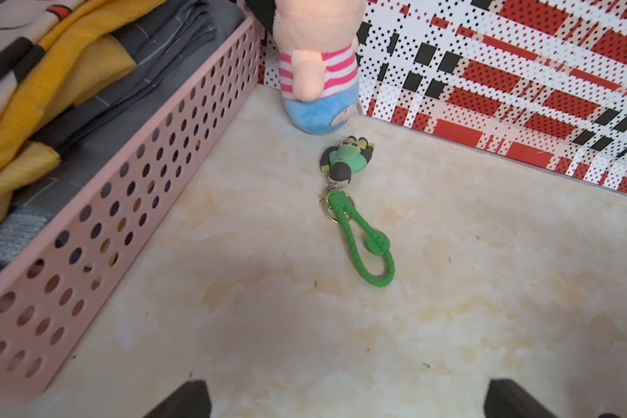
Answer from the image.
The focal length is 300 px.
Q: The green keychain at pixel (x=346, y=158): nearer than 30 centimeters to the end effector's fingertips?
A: yes
